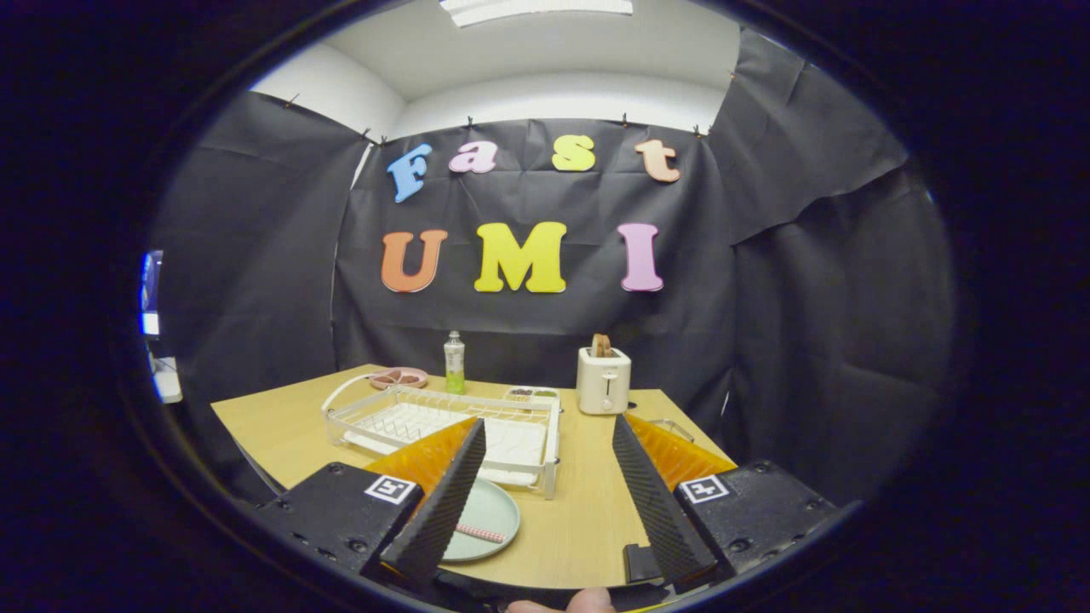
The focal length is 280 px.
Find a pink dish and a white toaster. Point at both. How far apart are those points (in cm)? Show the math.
Pink dish: pixel (398, 377), depth ≈ 79.0 cm
White toaster: pixel (605, 380), depth ≈ 64.5 cm
Offset in the image plane ≈ 64.8 cm
Depth offset = 79.0 - 64.5 = 14.5 cm
Straight-line distance = √(offset in the image plane² + depth offset²) = √(64.8² + 14.5²) = 66.4 cm
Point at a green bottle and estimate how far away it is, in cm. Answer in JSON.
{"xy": [455, 362], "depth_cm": 74.9}
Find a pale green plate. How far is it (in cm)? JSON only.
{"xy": [490, 511], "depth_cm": 24.4}
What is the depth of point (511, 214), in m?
0.999
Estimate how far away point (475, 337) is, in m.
0.997
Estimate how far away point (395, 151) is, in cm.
102.0
